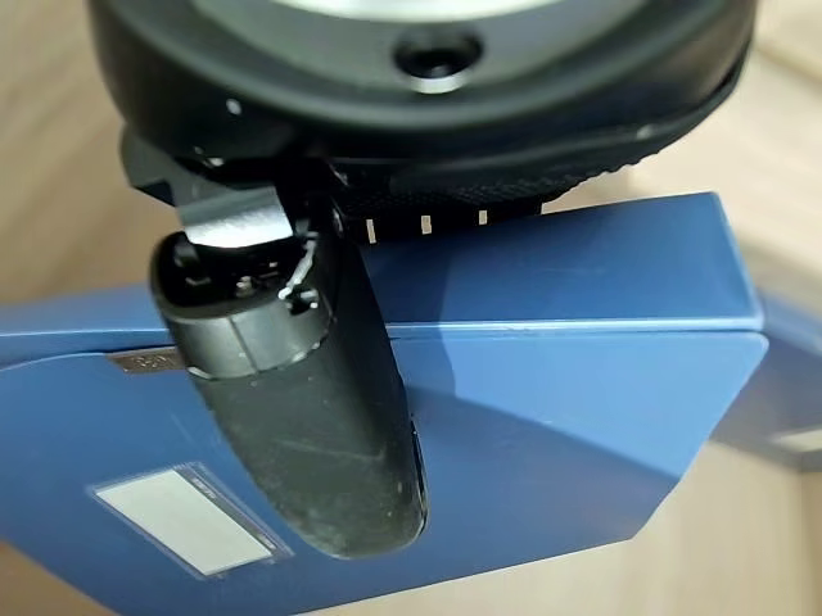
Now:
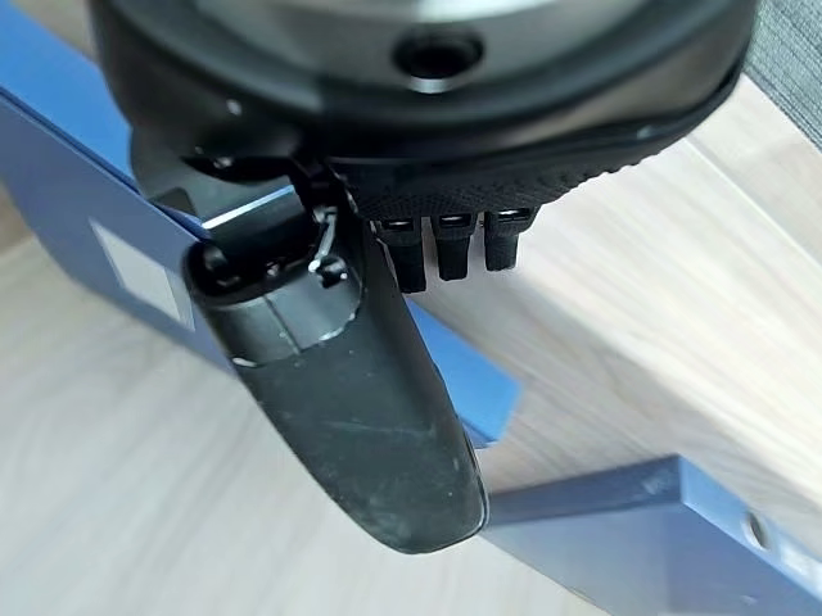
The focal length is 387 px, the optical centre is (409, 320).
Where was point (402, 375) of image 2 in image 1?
on the gripper
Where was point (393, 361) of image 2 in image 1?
on the gripper
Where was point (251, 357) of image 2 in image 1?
on the gripper
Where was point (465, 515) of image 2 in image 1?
on the gripper
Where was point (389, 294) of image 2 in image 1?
on the gripper
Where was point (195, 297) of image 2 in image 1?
on the gripper
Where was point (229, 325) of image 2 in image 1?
on the gripper
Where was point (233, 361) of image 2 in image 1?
on the gripper
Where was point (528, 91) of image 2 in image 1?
on the gripper
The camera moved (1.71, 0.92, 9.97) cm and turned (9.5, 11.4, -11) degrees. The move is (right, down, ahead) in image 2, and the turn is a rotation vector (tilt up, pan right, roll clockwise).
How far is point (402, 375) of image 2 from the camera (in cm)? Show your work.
Match in image 1: it moves with the camera, so can't triangulate
Depth by eye ≈ 7.7 cm
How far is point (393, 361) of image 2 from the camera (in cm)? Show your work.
Match in image 1: it moves with the camera, so can't triangulate
Depth by eye ≈ 7.5 cm
